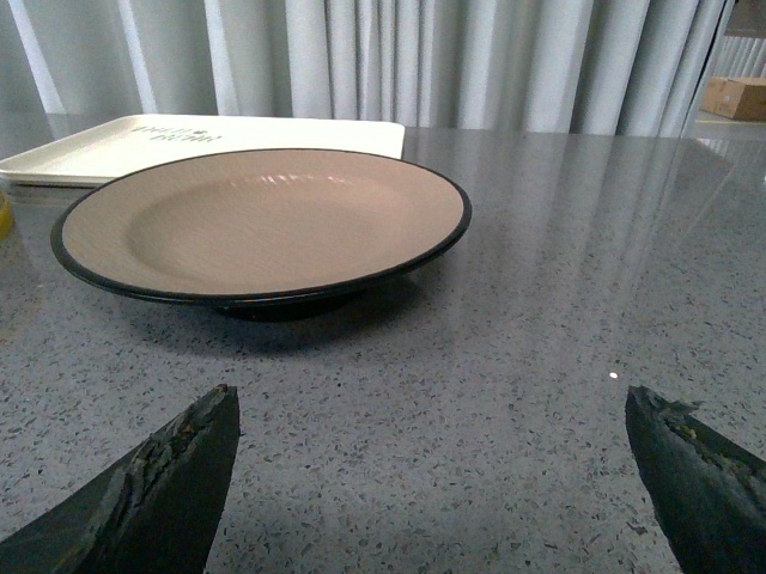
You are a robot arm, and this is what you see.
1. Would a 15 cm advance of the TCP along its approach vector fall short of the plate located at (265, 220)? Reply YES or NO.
YES.
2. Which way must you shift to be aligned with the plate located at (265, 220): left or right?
left
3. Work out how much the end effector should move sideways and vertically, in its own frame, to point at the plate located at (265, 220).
Left 8.9 cm and down 5.0 cm.
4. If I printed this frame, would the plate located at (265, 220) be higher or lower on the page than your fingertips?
Higher.
